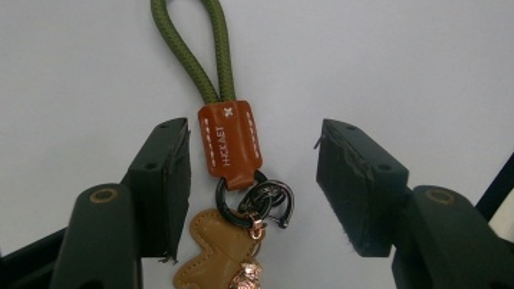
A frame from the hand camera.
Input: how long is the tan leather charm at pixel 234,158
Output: 4.0 cm
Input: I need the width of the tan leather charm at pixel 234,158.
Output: 2.5 cm
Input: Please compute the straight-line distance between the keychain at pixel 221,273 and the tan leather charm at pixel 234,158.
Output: 5.4 cm
